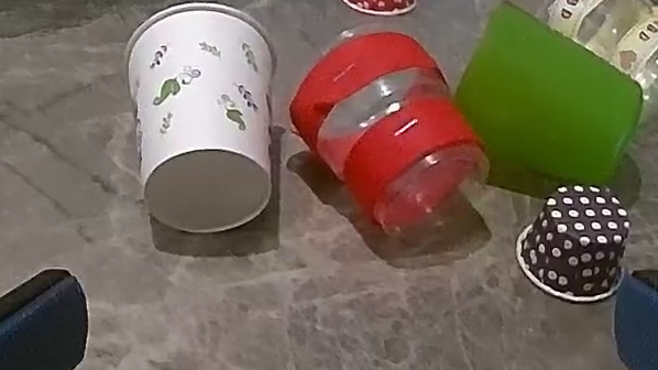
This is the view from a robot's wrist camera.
Is the white paper cup at pixel (198, 61) less broad than 3 cm? Answer in JSON. Answer: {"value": false}
To get to the white paper cup at pixel (198, 61) in this view, which way must the green cup at pixel (547, 106) slide, left or right? Answer in JSON. Answer: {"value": "left"}
